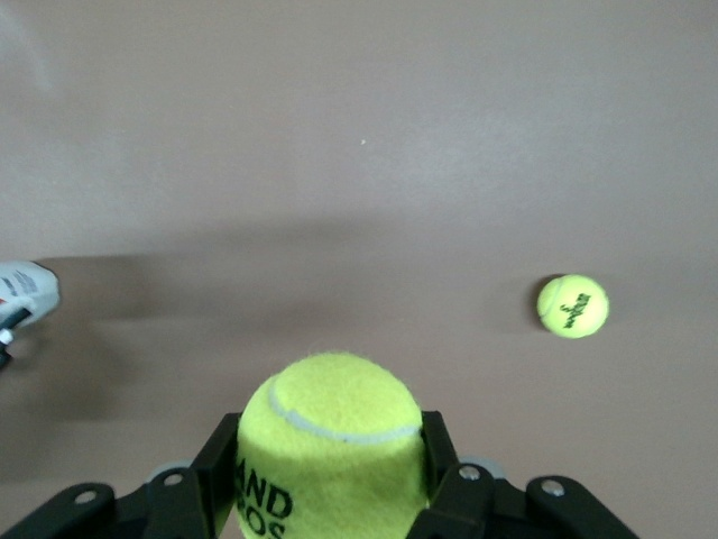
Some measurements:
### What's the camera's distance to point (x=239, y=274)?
roughly 20.2 in

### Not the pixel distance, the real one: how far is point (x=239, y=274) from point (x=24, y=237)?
roughly 10.4 in

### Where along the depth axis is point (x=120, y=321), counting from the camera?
roughly 20.9 in

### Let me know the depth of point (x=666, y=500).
roughly 21.2 in

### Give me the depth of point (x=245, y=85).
roughly 18.7 in

